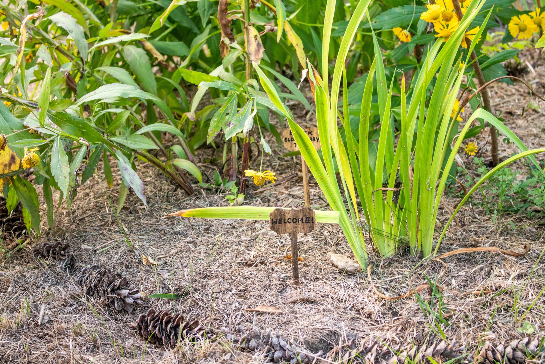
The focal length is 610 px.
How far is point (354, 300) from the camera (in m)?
1.074
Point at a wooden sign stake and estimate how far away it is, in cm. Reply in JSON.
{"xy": [303, 164], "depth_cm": 119.3}
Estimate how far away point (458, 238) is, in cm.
119.4
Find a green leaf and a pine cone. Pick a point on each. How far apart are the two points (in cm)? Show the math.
Green leaf: at (114, 93), depth: about 113.9 cm
Pine cone: at (167, 328), depth: about 102.5 cm
Offset across the image: about 42.8 cm
Depth offset = 113.9 - 102.5 = 11.4 cm
Distance = sqrt(offset across the image^2 + depth offset^2) = sqrt(42.8^2 + 11.4^2) = 44.3 cm
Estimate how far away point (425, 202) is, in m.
1.089
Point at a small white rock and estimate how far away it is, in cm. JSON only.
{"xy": [344, 263], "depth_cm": 113.6}
